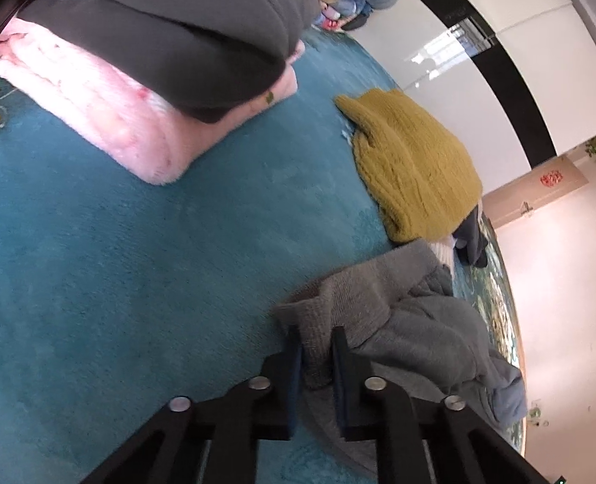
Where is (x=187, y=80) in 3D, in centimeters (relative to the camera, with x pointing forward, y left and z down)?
(7.7, 4.2, -6.1)

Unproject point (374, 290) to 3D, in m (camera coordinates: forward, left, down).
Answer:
(0.182, -0.057, 0.035)

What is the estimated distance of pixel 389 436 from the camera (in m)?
0.05

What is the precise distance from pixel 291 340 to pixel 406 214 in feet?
0.68

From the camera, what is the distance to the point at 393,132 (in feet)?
1.08

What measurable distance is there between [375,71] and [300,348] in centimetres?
114.2

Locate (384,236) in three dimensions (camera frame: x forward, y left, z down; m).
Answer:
(0.262, -0.091, -0.007)

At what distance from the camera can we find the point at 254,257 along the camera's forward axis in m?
0.14

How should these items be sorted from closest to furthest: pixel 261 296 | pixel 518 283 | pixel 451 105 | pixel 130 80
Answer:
pixel 130 80, pixel 261 296, pixel 451 105, pixel 518 283

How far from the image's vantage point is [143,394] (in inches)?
3.02

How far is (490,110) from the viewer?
122.2 centimetres

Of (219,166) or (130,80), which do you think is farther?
(219,166)

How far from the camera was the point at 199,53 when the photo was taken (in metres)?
0.07

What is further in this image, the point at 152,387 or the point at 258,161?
the point at 258,161

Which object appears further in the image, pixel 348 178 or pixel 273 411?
pixel 348 178

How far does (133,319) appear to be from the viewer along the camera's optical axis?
8.9 centimetres

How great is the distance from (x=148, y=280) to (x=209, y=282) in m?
0.03

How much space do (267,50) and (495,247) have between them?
1.54 meters

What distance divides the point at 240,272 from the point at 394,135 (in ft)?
1.00

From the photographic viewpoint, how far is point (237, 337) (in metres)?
0.12

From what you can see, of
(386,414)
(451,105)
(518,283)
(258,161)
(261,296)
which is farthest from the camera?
(518,283)

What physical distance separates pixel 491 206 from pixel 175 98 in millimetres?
3777

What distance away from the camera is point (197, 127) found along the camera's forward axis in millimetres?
109
